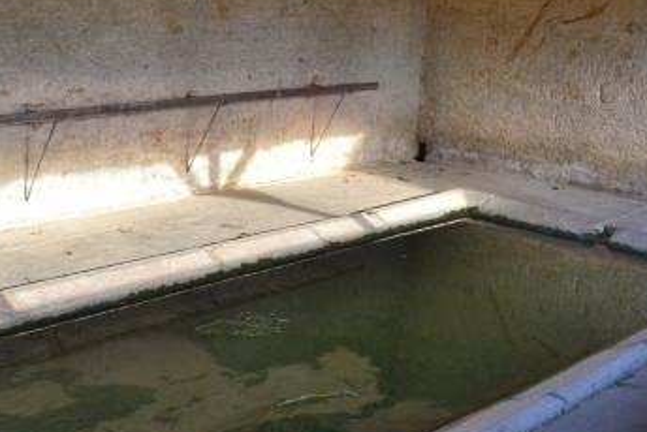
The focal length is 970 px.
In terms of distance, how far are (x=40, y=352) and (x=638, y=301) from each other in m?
3.35

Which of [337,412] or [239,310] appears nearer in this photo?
[337,412]

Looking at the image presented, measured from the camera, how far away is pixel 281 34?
7532 millimetres

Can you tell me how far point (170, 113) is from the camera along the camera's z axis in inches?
270

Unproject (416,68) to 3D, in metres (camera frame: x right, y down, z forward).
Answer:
(0.84, -1.33, 8.84)

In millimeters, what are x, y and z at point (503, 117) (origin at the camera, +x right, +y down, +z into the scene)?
(1536, -840, 8365)

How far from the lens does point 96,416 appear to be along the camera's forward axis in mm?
3893

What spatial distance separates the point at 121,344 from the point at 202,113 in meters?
2.85

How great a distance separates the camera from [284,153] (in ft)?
25.7

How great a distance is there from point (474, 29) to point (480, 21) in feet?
0.29

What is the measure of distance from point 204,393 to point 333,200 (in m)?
3.21

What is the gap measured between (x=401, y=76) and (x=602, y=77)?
5.94ft

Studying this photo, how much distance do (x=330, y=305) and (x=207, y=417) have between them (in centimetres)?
152

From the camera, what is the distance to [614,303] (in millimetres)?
5575

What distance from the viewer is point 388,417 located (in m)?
3.99

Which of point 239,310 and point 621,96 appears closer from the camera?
point 239,310

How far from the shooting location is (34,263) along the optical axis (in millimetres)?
5260

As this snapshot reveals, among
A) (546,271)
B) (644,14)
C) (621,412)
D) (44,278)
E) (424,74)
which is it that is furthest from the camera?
(424,74)

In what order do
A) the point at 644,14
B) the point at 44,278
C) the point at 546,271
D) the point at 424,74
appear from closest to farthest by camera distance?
the point at 44,278 < the point at 546,271 < the point at 644,14 < the point at 424,74

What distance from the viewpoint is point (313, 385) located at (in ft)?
14.0

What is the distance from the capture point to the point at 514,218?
721 cm

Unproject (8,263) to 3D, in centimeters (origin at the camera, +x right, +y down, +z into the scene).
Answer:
(-171, 26, 524)

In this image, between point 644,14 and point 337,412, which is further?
point 644,14
